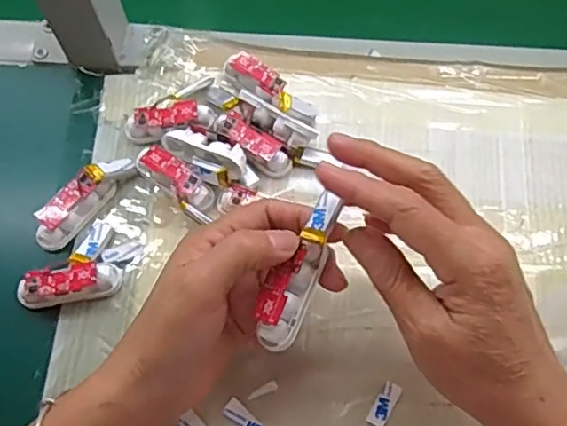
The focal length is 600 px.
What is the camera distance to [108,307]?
0.381 meters

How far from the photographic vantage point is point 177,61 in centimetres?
44.8

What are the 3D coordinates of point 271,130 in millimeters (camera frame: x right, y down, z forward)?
(-8, -57, 411)

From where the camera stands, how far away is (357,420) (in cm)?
35.2

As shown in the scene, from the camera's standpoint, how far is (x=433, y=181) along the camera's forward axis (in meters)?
0.288

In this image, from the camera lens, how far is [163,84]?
44.2 cm

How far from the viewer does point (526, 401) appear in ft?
0.886

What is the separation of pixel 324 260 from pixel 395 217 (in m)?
0.061

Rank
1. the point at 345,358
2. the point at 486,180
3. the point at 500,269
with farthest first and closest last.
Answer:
the point at 486,180
the point at 345,358
the point at 500,269

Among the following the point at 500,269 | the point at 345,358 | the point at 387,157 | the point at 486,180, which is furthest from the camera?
the point at 486,180

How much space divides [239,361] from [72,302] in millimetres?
111

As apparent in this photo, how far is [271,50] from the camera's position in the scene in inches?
17.75

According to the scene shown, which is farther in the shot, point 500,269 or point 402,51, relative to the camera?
point 402,51

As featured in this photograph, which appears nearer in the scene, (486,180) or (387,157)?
(387,157)

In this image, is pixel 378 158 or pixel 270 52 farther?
pixel 270 52

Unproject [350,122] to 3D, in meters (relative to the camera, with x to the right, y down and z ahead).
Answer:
(0.048, -0.066, 0.429)

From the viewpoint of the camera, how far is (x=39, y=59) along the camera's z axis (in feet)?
1.483

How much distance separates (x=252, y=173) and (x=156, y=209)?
0.070 m

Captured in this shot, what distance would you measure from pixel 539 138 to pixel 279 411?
0.257 meters

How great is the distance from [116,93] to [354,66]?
0.587 ft

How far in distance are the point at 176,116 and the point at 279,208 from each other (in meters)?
0.130

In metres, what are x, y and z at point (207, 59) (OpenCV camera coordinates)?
(-0.058, -0.117, 0.448)

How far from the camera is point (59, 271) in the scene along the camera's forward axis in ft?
1.213
